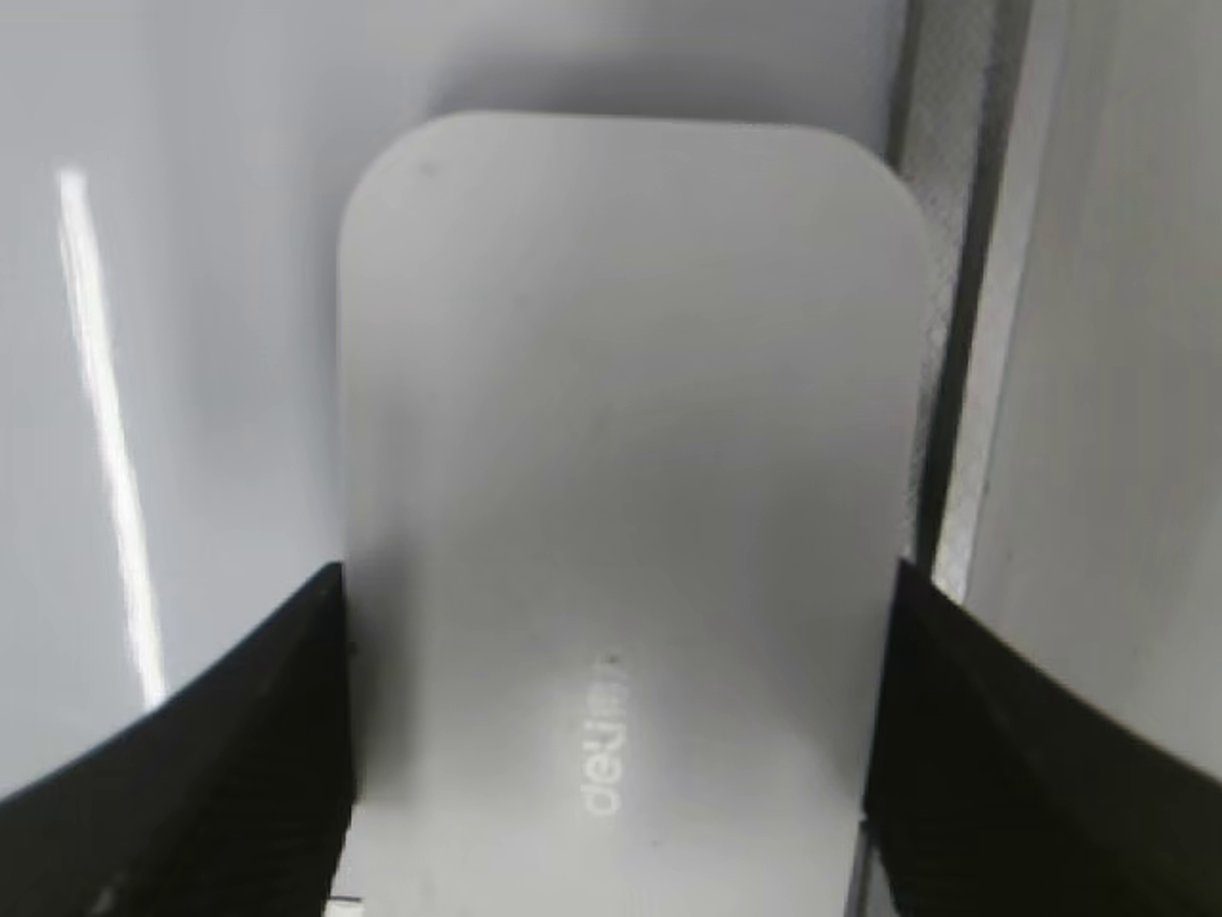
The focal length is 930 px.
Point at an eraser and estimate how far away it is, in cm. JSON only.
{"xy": [631, 423], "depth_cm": 9.8}
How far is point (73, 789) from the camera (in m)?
0.071
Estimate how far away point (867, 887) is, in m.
0.150
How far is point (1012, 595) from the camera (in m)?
0.150
